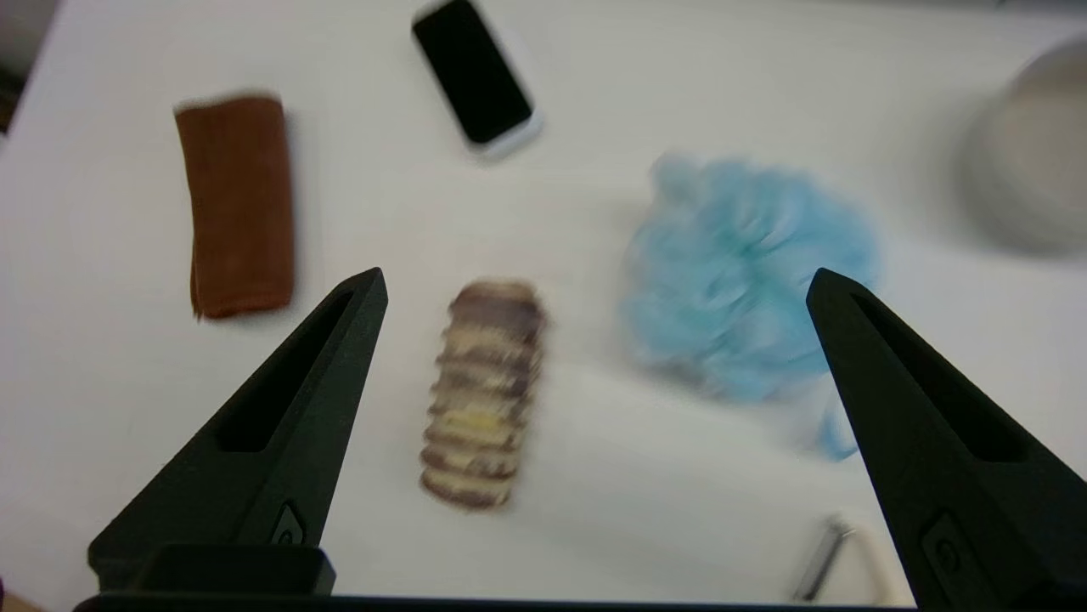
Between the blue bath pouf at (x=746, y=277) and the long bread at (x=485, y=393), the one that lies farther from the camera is the long bread.
